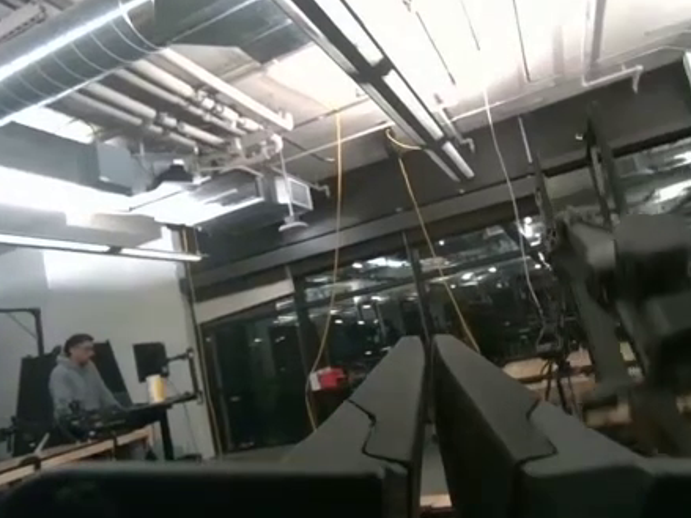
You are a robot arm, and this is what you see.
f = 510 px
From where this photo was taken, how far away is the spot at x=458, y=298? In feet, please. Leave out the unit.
14.2
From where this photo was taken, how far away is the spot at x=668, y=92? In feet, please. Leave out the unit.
12.4
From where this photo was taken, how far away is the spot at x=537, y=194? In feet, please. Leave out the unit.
13.6
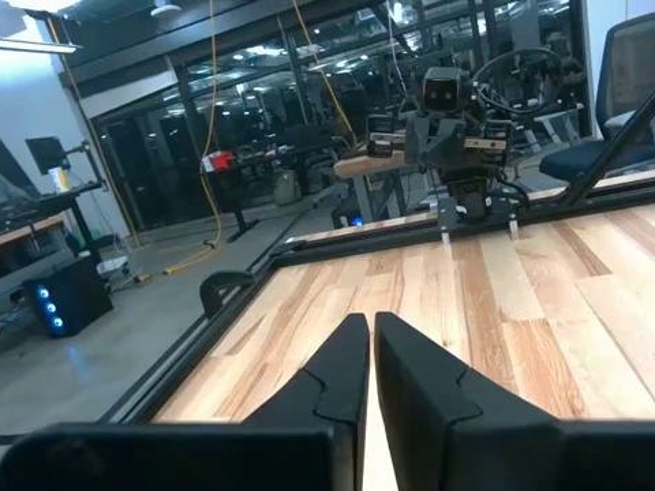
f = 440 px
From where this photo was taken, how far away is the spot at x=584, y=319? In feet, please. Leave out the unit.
1.4
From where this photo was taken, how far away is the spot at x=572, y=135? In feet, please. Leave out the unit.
8.5
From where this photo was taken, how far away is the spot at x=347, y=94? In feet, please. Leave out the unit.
13.1
